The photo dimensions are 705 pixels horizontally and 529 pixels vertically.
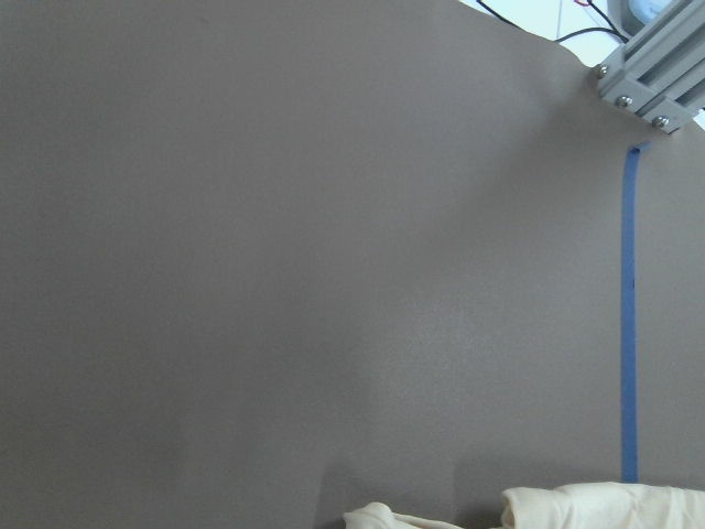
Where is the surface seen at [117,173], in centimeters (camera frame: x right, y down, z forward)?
(-10.0, -4.0, 21.7)

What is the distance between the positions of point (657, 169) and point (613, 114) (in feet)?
0.155

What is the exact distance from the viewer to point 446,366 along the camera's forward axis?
235 mm

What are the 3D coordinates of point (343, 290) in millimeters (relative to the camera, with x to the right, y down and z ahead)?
(-4, 10, 232)

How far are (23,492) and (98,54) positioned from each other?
185 millimetres

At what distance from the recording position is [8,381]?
17.6 cm

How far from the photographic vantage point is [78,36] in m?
0.235

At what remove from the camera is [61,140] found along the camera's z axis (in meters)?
0.214

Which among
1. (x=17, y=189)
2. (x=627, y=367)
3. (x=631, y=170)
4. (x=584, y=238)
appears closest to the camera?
(x=17, y=189)

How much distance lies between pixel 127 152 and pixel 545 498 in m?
0.228

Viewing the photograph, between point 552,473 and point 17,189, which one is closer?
point 17,189

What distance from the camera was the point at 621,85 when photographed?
0.341m

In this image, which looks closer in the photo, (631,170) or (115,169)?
(115,169)

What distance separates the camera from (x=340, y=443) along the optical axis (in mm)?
207

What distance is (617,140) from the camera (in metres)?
0.339

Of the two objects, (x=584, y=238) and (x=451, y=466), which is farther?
(x=584, y=238)

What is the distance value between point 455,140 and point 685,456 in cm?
20.6

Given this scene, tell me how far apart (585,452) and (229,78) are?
0.821 feet

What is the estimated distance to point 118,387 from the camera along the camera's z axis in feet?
0.614

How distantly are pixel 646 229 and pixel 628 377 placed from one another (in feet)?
0.330

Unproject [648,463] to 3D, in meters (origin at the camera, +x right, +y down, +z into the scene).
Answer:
(0.146, 0.097, 0.253)

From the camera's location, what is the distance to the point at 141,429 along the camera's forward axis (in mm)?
185

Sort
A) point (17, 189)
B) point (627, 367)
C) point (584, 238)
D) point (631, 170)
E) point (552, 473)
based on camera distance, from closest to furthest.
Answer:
point (17, 189) < point (552, 473) < point (627, 367) < point (584, 238) < point (631, 170)
